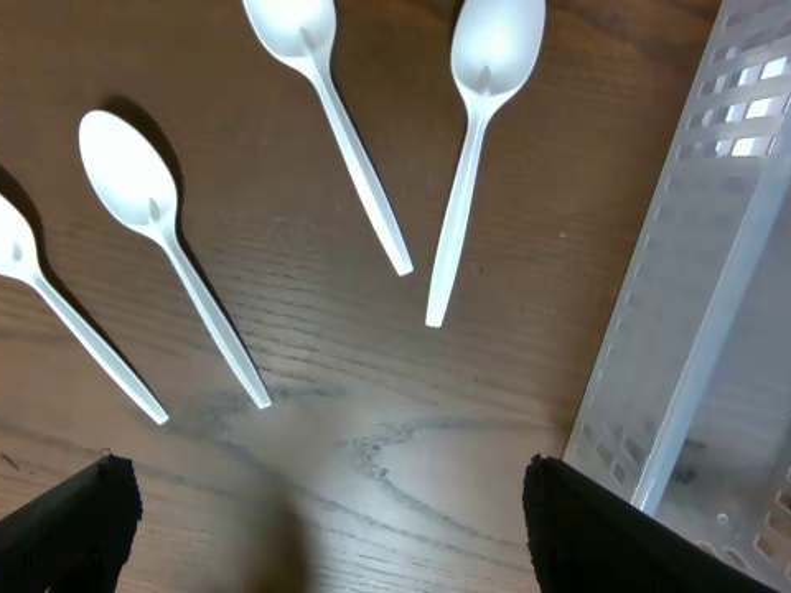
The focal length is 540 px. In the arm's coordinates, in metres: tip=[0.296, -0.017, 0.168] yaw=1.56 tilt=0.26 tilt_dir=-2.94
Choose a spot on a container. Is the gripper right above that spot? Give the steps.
Container: pixel (716, 330)
Where the gripper would land: (341, 292)
Error right in the picture: about 0.127 m
Error up in the picture: about 0.008 m (measured parallel to the ground, though from here the point appears below the landing spot)
Picture right, in the arm's axes = (cos(yaw), sin(yaw)) = (cos(1.56), sin(1.56)) = (0.011, 1.000)
Picture up, in the arm's axes = (-sin(yaw), cos(yaw)) = (-1.000, 0.011)
Move = error right * picture right + error up * picture up = 0.127 * (0.011, 1.000) + 0.008 * (-1.000, 0.011) = (-0.007, 0.127) m
Goal = tip + move = (0.296, -0.017) + (-0.007, 0.127) = (0.289, 0.110) m
Distance to move = sqrt((-0.007)^2 + 0.127^2) = 0.127 m
Lined up (within 0.02 m)? 0.127 >= 0.02, so no
